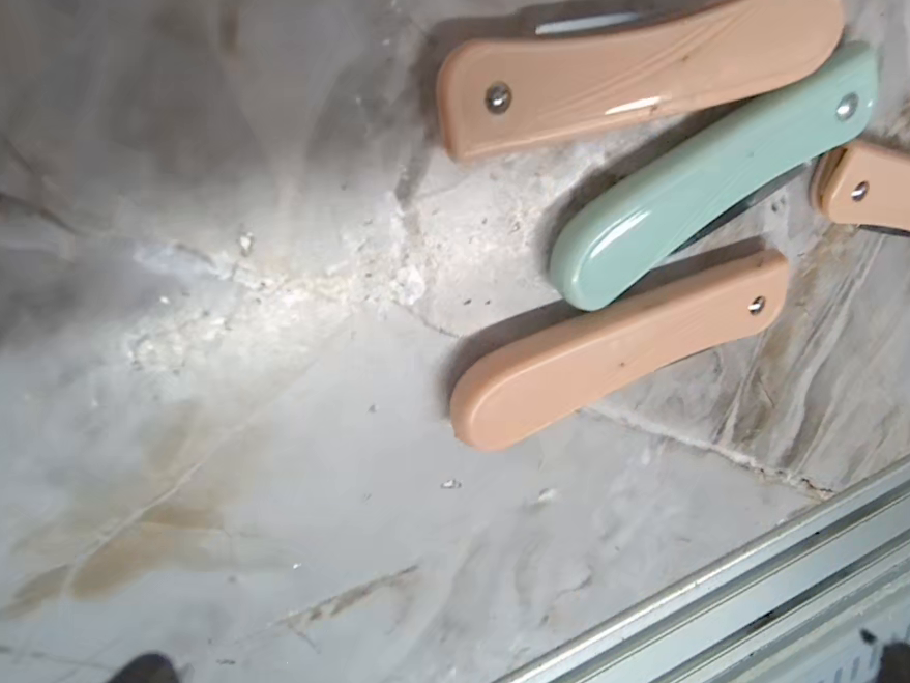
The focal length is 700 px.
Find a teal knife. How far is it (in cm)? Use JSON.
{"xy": [803, 119], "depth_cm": 17.2}
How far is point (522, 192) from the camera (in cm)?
15.8
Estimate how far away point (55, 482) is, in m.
0.14
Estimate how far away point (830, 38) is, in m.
0.16
